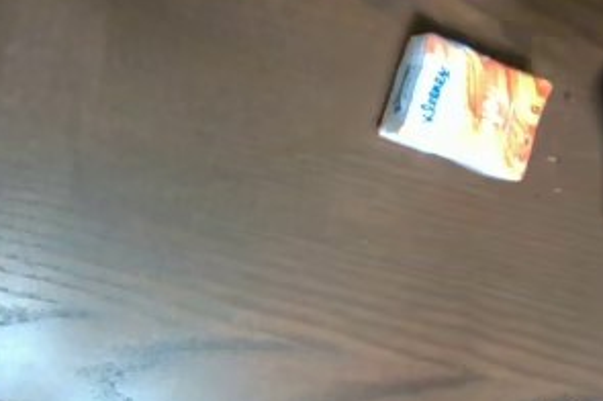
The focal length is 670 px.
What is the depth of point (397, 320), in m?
0.361
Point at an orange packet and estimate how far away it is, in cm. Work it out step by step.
Position in the image: (465, 105)
Opposite edges: (394, 80), (534, 131)
Span in pixels = √((534 - 394)² + (131 - 80)²) = 149 px
Physical span ≈ 7.2 cm
Depth = focal length × physical span / span in pixels = 670 × 7.2 / 149 = 32.4 cm
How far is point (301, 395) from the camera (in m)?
0.357
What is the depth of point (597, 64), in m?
0.361
